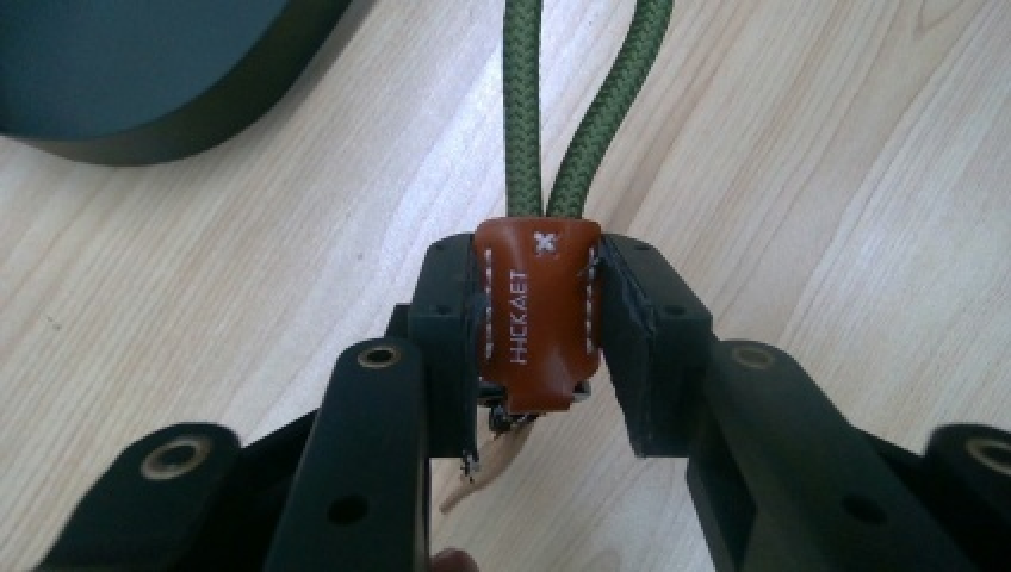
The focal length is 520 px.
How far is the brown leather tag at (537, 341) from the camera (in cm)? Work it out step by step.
Real size ≈ 3.5 cm
Edge pixels: (537, 218), (537, 411)
Apparent size = 411 - 218 = 193 px
Depth = focal length × real size / apparent size = 520 × 3.5 / 193 = 9.4 cm
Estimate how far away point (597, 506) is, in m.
0.182
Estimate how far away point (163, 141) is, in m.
0.171
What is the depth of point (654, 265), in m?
0.092
